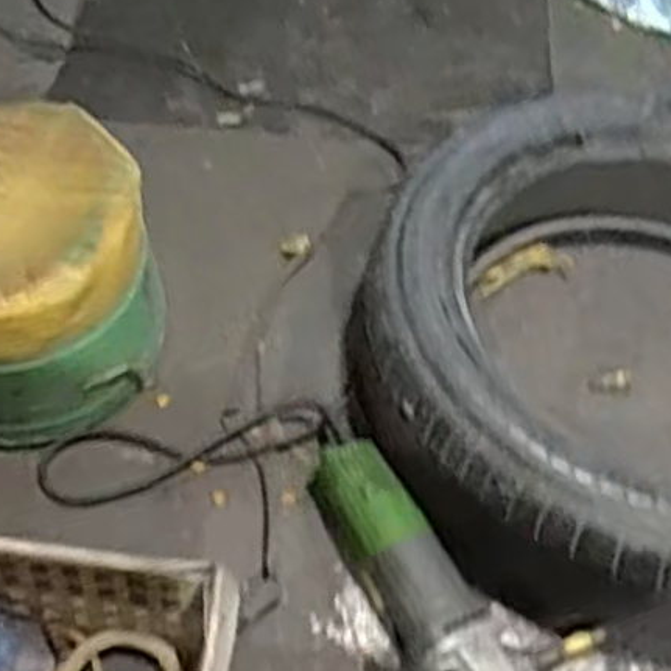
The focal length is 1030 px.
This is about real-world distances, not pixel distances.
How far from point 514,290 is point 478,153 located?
0.160 meters

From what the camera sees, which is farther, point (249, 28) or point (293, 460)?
point (249, 28)

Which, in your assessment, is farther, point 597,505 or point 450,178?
point 450,178

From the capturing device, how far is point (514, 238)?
108.4 cm

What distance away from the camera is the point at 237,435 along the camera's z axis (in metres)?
0.939

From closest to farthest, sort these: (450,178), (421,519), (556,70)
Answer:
(421,519) < (450,178) < (556,70)

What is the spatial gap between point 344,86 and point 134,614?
731mm

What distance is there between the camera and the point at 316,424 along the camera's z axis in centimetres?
95.1

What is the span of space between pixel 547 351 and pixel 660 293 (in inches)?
5.27

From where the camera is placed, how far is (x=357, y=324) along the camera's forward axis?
99.5cm

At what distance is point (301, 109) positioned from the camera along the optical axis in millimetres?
1257

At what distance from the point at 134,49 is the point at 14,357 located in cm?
68.4

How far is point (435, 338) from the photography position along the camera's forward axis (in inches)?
32.58

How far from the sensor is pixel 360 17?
54.27 inches

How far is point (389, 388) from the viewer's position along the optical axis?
85.1 centimetres

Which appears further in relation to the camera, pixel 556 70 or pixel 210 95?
pixel 556 70

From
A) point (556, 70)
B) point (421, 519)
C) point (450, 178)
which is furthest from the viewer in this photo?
point (556, 70)

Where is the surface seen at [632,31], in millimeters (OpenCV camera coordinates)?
(386, -396, 1378)

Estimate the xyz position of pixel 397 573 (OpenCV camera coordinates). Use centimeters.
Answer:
(4.8, 18.6, 80.6)

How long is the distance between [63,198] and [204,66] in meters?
0.496

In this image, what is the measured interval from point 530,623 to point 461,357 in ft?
0.732

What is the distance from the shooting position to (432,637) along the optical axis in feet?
2.556

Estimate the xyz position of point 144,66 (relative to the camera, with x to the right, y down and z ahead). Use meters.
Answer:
(-0.254, -0.358, 1.355)
